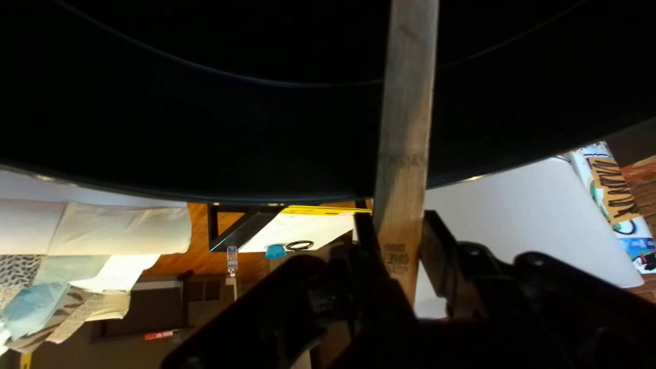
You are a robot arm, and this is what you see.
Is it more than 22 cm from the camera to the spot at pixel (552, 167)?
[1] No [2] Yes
2

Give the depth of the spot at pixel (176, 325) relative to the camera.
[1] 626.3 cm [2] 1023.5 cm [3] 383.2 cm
3

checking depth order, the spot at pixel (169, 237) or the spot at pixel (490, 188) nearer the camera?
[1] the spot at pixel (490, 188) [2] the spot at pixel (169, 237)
1

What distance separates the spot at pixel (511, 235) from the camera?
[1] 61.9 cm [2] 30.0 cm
2

